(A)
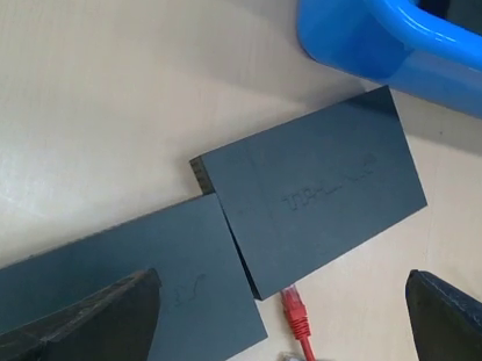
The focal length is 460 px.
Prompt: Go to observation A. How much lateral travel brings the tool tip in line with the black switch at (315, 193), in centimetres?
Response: Roughly 1.6 centimetres right for the black switch at (315, 193).

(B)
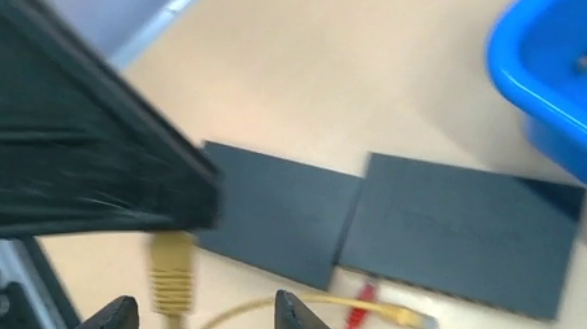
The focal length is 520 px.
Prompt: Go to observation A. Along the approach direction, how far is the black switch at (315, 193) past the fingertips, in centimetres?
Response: About 13.2 centimetres, forward only.

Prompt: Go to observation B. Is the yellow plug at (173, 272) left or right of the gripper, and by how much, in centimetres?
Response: For the yellow plug at (173, 272): 0.9 centimetres left.

